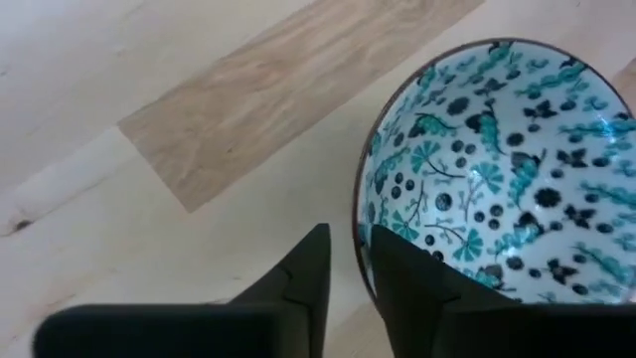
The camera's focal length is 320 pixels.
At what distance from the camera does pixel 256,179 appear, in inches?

5.7 inches.

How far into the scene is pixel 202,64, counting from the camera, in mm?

Depth: 136 millimetres.

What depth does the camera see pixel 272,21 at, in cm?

Approximately 14.4 centimetres.

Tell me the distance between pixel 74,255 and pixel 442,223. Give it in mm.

Best guess: 154 millimetres.

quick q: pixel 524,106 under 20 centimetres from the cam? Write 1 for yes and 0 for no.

1

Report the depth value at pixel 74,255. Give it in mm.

About 126 millimetres.

